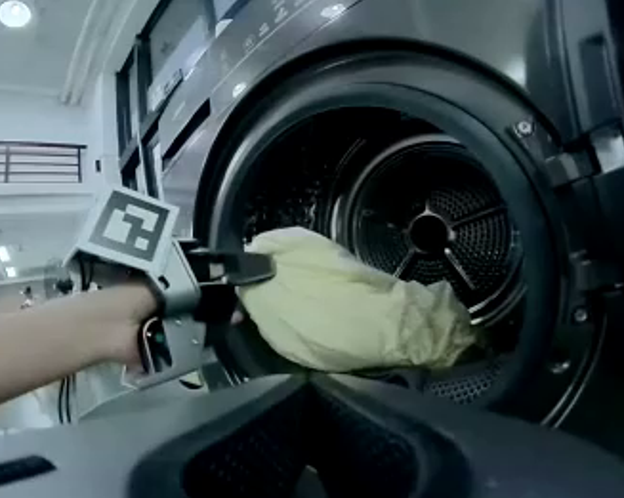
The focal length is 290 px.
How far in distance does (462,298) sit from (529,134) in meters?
0.551

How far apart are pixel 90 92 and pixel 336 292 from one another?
6.556m

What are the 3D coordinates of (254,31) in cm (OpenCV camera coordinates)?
(-6.9, -26.2, 29.1)

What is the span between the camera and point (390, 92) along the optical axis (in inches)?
9.02

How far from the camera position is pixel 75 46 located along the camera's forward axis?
3.438 m

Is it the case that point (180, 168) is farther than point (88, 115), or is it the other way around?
point (88, 115)

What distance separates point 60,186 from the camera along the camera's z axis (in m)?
3.773

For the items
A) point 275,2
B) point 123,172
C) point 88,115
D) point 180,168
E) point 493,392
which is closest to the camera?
point 493,392

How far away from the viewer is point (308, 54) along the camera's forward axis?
0.829 ft

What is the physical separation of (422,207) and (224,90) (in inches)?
20.82

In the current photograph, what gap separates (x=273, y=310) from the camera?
0.296 m

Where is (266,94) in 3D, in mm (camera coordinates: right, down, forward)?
(-53, -178, 304)

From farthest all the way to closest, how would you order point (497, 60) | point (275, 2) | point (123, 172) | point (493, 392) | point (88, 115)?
point (88, 115)
point (123, 172)
point (275, 2)
point (493, 392)
point (497, 60)

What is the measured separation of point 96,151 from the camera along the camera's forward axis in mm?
3823

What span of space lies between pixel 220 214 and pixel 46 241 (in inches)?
207.76

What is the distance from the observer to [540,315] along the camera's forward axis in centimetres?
18.2

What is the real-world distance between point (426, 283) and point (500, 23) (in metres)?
0.609

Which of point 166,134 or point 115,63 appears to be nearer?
point 166,134

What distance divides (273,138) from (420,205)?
1.573 ft

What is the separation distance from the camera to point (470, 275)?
0.625m

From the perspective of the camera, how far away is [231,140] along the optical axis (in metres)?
0.350

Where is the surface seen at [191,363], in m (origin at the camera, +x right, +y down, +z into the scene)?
(-0.096, 0.093, 0.214)

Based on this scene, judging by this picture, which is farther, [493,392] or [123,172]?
[123,172]
